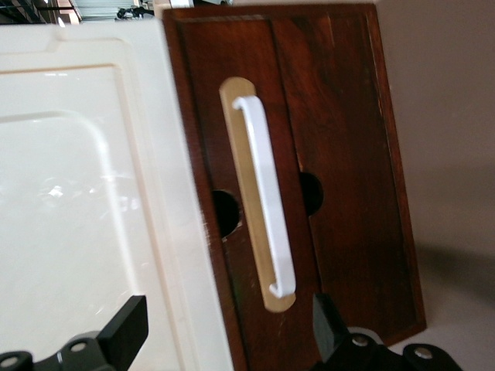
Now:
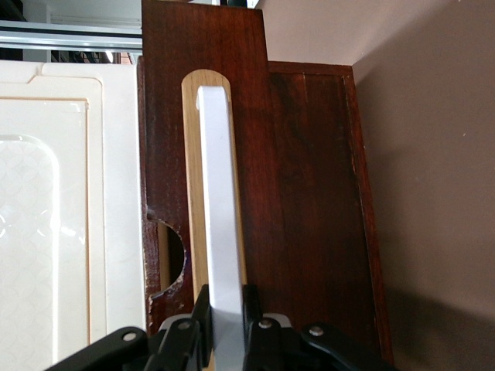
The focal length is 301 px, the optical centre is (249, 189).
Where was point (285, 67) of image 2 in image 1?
[310, 10]
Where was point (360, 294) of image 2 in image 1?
[390, 225]
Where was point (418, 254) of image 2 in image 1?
[450, 185]
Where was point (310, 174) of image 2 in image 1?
[342, 120]
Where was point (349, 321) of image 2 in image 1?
[383, 249]
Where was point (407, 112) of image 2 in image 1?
[442, 51]
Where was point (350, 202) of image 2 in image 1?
[379, 144]
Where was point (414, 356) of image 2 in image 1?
[441, 270]
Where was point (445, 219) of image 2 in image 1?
[482, 152]
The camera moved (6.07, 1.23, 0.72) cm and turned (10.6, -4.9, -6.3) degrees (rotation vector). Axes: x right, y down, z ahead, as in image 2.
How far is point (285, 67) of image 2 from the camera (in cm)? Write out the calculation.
In image 1: (310, 10)
Lens distortion: small
Corrected for the turn = (310, 10) rotated by (-10.6, 4.9, 6.3) degrees = (346, 84)
Parallax in x = 346 - 285 = 61 px
Pixels from centre = 346 - 249 = 97 px
Depth = (focal length × move right - pixels from centre × move ahead) / parallax = (301 × 6.07 - 97 × 0.72) / 61 = (1827.07 - 69.84) / 61 = 1757.23 / 61 = 28.8 cm
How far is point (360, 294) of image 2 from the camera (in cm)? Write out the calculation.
In image 1: (390, 225)
Lens distortion: small
Corrected for the turn = (390, 225) rotated by (-10.6, 4.9, 6.3) degrees = (422, 305)
Parallax in x = 422 - 360 = 62 px
Pixels from centre = 422 - 249 = 173 px
Depth = (focal length × move right - pixels from centre × move ahead) / parallax = (301 × 6.07 - 173 × 0.72) / 62 = (1827.07 - 124.56) / 62 = 1702.51 / 62 = 27.5 cm
